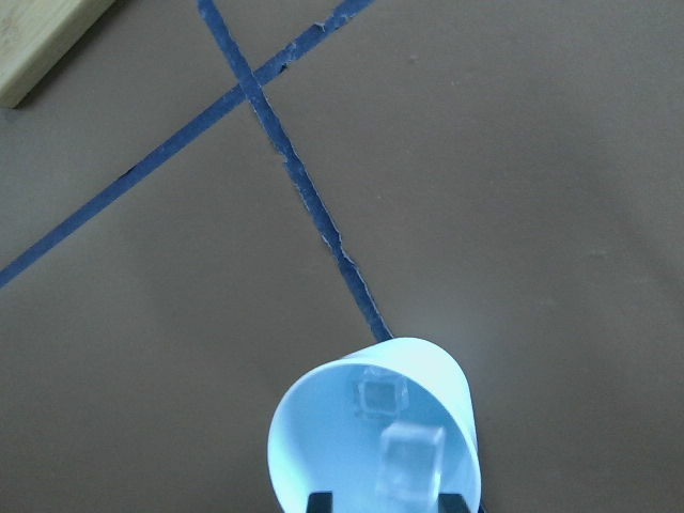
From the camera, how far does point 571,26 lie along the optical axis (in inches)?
8.51

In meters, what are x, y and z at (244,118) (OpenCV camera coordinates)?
(-0.054, -0.075, 0.271)

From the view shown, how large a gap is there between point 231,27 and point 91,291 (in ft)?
0.602

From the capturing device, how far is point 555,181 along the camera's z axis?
22.2 centimetres

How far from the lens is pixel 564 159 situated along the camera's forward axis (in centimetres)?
22.1

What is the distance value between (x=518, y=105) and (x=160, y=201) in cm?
20.3

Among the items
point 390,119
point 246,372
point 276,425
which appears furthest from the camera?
point 246,372

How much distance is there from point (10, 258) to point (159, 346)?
0.133 meters

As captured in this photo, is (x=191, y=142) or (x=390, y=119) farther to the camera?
(x=191, y=142)

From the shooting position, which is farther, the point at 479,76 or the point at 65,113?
the point at 65,113

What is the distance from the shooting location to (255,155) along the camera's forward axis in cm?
27.0

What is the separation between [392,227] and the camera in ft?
0.814

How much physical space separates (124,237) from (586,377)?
0.870ft

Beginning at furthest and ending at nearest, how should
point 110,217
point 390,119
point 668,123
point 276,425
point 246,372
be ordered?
point 110,217 → point 246,372 → point 390,119 → point 668,123 → point 276,425

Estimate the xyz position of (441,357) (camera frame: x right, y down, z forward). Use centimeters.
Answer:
(4.6, 4.8, 23.1)

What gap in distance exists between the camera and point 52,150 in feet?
1.041

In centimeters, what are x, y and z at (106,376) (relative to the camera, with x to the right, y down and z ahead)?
(-15.1, 7.8, 31.5)

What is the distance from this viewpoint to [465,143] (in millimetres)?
234

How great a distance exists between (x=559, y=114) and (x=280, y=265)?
15.6 centimetres

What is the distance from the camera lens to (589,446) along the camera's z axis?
0.738ft

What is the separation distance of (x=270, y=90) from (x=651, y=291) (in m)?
0.207

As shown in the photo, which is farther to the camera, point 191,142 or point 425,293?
point 191,142

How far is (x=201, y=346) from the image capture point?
0.952ft
